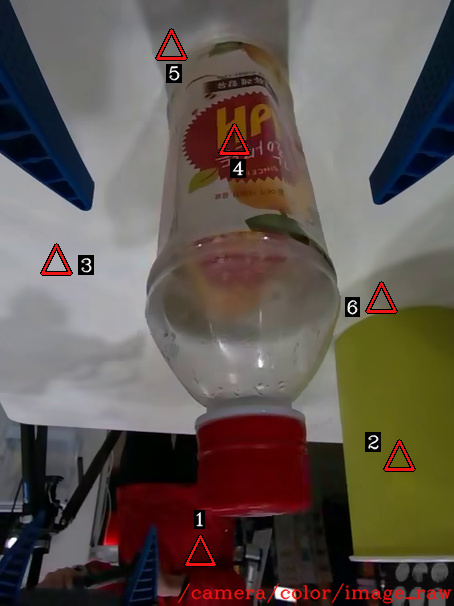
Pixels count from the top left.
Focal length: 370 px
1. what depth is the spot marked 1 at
Looks like 101.8cm.
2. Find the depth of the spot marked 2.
The depth is 33.0cm.
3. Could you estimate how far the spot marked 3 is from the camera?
Somewhere near 32.5cm.
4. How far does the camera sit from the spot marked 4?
I'd estimate 14.0cm.
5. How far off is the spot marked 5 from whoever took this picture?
That's 19.0cm.
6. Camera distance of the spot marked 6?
Depth: 39.2cm.
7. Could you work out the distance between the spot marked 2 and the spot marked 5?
35.6cm
